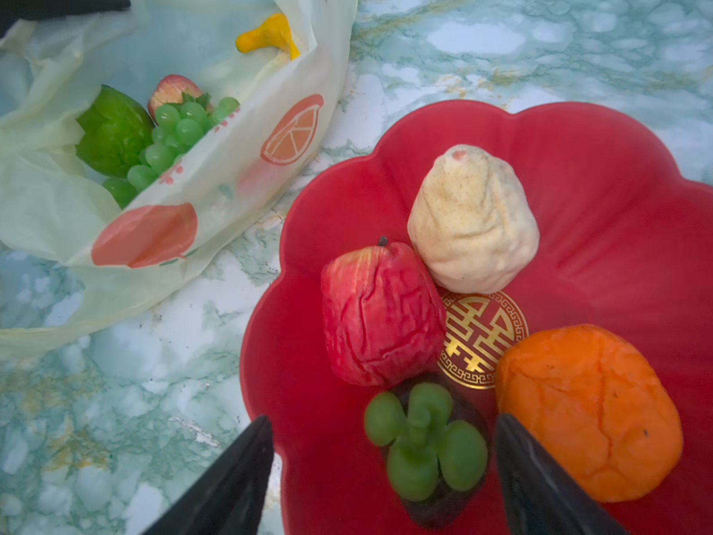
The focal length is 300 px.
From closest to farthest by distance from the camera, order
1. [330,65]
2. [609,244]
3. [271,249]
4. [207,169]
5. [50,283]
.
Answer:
1. [609,244]
2. [207,169]
3. [330,65]
4. [271,249]
5. [50,283]

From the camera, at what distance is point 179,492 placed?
199 millimetres

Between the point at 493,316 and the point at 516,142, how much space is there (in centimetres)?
10.2

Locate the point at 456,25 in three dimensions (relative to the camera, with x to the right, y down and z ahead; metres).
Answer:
(0.098, -0.220, 0.281)

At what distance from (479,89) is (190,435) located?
33.2 centimetres

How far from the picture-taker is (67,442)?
0.763 ft

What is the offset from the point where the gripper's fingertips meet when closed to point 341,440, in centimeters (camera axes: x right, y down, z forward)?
(-1.4, 3.8, 6.8)

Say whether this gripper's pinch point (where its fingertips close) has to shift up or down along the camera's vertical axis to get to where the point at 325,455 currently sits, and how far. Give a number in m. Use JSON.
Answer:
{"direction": "down", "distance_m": 0.040}

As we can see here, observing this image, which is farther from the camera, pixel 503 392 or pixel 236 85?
pixel 236 85

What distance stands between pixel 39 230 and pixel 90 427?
0.452 ft

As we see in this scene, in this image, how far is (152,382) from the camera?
0.23m

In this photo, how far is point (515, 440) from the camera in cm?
8.0

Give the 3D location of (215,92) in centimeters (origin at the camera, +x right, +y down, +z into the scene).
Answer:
(-15.4, -18.0, 33.6)

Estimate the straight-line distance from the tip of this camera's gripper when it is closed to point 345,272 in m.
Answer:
0.07

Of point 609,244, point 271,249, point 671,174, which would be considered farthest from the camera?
point 271,249

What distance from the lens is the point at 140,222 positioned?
188 mm

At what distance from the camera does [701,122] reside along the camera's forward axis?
0.623ft

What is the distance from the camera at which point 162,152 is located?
248mm

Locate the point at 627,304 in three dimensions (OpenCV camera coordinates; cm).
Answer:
(15.4, 2.0, 16.0)

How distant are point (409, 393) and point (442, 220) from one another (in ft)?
0.25

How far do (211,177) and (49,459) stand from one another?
0.737 ft

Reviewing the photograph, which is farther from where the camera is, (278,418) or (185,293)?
(185,293)

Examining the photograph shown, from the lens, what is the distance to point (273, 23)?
1.009 feet

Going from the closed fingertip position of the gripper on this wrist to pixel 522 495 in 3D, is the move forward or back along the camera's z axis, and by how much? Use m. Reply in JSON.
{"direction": "back", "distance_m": 0.021}

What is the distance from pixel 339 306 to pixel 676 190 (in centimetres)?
17.5

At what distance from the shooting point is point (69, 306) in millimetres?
279

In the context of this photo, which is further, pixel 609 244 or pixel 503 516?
pixel 609 244
